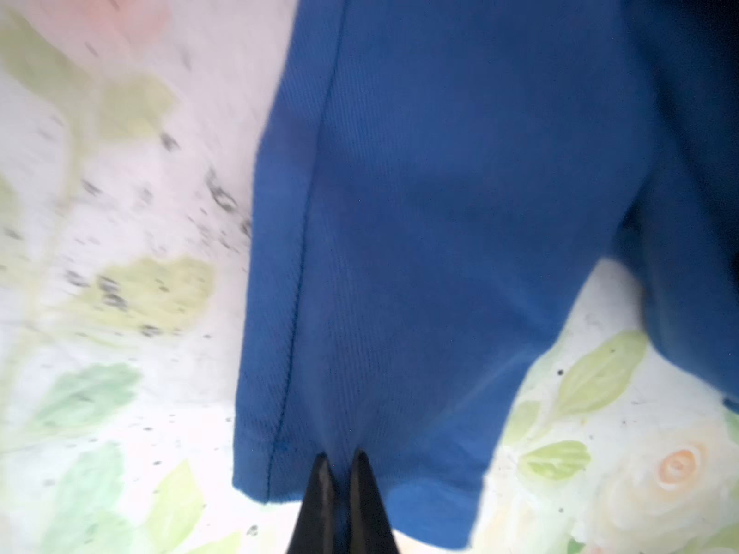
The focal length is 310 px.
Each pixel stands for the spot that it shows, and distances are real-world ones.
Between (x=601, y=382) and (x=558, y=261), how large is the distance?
0.066 metres

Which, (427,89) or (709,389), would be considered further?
(709,389)

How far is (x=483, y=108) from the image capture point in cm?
11.6

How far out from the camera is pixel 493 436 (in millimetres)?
146

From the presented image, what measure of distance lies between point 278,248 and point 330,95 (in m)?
0.050

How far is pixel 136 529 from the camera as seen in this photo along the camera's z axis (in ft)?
0.400

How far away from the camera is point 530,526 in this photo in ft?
0.538

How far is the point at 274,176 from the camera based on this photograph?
0.106m

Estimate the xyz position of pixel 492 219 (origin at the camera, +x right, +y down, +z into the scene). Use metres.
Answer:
(0.046, -0.020, 0.123)

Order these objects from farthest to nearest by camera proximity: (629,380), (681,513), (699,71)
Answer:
(681,513), (629,380), (699,71)

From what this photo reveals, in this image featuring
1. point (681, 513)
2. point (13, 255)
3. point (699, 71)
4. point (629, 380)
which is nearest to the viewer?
point (13, 255)

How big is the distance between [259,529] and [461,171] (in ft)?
0.547

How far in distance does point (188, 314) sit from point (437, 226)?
0.098 m

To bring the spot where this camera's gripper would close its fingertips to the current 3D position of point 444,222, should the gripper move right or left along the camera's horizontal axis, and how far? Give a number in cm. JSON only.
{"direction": "right", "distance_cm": 3.7}

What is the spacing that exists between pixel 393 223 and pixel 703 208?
0.351 feet

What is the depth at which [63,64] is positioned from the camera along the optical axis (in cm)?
9.2

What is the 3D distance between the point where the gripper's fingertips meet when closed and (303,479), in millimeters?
28

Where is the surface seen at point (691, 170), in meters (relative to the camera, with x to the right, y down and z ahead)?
(0.113, -0.035, 0.124)

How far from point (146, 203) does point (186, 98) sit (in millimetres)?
36

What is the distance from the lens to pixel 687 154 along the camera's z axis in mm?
125

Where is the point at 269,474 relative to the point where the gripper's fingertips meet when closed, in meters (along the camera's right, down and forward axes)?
(-0.029, 0.016, 0.021)

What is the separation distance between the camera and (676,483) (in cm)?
17.7

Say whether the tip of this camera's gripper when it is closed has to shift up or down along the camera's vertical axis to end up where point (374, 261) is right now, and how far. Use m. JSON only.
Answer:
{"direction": "up", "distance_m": 0.059}

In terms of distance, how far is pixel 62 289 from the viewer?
101mm

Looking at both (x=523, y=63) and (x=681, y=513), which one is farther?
(x=681, y=513)

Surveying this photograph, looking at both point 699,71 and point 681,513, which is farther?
point 681,513

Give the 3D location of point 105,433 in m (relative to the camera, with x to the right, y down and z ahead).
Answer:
(-0.107, 0.059, 0.113)
